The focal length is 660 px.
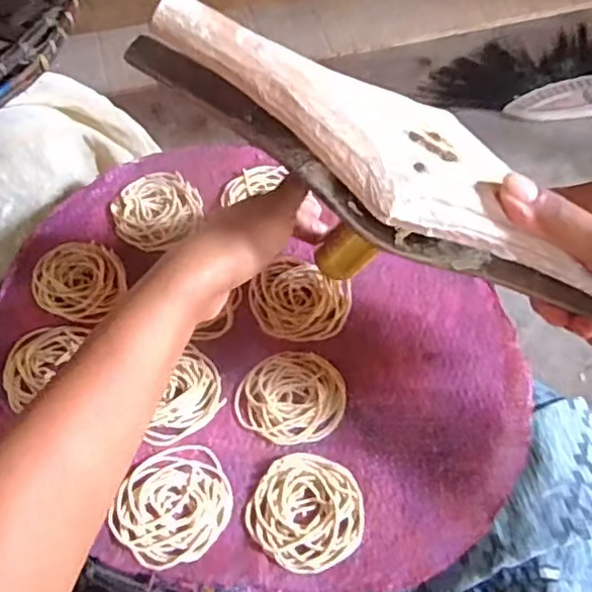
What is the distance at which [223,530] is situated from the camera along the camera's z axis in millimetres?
386

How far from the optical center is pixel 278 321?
1.532 feet

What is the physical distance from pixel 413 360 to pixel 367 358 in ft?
0.102

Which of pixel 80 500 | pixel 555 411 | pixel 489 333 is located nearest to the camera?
pixel 80 500

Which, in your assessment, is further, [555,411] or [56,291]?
[555,411]

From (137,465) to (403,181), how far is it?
233 millimetres

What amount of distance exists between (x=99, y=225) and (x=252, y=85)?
22.6cm

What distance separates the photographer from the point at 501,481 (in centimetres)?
40.6

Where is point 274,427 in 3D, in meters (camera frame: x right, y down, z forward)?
(-0.015, 0.086, 0.423)

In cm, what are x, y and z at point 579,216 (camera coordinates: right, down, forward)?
(12.9, -3.5, 31.7)

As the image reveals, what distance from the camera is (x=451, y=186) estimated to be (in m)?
0.328

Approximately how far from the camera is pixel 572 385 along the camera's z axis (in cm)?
87.6

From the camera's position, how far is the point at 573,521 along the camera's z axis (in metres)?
0.476

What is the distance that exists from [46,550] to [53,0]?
1.518 feet

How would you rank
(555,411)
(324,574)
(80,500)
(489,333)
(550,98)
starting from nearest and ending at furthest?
(80,500), (324,574), (489,333), (555,411), (550,98)

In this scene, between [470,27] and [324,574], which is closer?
[324,574]

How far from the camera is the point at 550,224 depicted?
0.322m

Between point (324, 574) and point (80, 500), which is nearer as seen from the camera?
point (80, 500)

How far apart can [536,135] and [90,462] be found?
98.2cm

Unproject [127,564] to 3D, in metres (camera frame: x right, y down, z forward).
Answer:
(-0.099, 0.157, 0.373)

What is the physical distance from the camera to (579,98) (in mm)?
1127

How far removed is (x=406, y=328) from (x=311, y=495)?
13.7 cm

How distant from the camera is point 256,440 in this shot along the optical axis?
1.381ft
